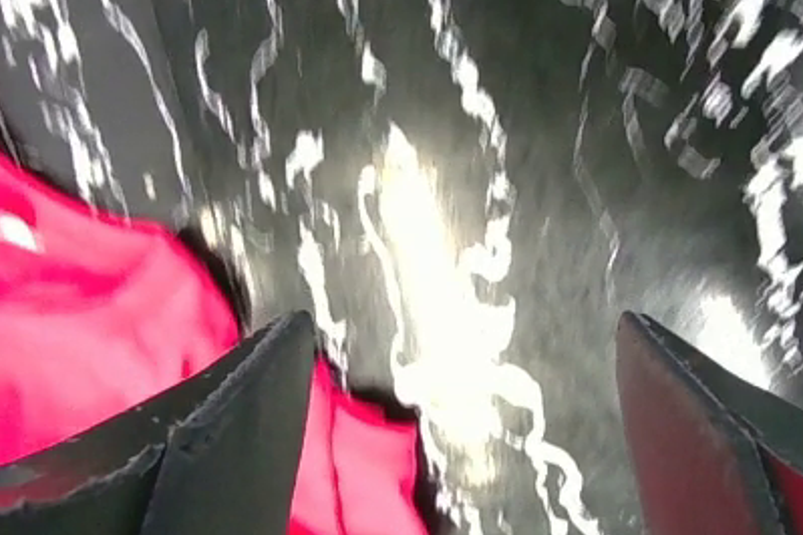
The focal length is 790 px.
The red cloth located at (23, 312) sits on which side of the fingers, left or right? left
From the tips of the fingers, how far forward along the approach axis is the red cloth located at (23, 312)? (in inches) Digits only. 5.0
